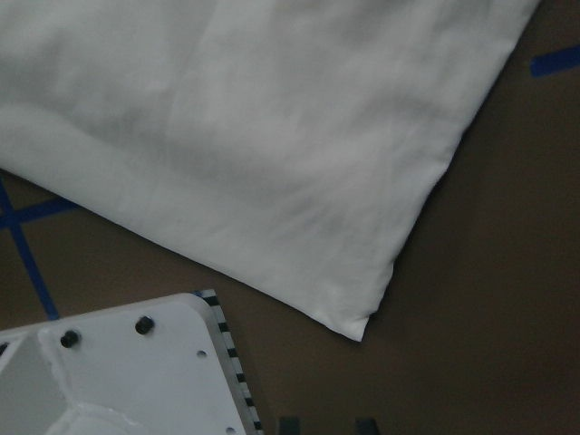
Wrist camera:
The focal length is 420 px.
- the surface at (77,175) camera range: 24.2 cm.
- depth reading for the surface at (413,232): 22.1 cm.
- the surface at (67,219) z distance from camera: 26.5 cm.
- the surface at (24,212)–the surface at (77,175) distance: 6.0 cm.
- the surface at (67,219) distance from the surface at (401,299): 21.0 cm.
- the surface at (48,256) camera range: 27.6 cm.
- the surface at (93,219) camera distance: 26.1 cm.
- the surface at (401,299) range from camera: 23.5 cm.
